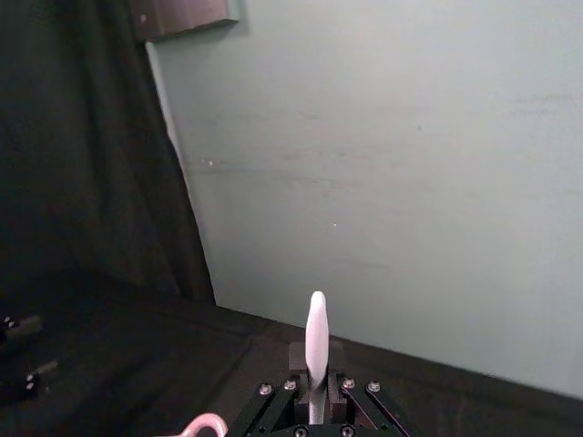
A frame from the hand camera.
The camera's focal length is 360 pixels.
Question: quick q: pixel [422, 222] under 42 centimetres from the cam? Answer in JSON.
Answer: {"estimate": false}

Question: Which sits further from the lens, pixel [430, 79] or pixel [185, 184]? Answer in JSON.
Answer: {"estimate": "pixel [185, 184]"}

Question: How distant is pixel [349, 50] from pixel [430, 79] in cm? Answer in JSON.
Answer: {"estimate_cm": 15.4}

Question: How far is pixel [185, 184] located from pixel [436, 204] in cm? Answer in JSON.
Answer: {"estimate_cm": 61.9}

Question: What's the camera depth reading for pixel [349, 50] in cm? Answer in JSON.
Answer: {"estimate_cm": 64.7}

Question: I need to know if pixel [115, 157] is closer than 180 centimetres to the camera. Answer in JSON.
Answer: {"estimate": true}

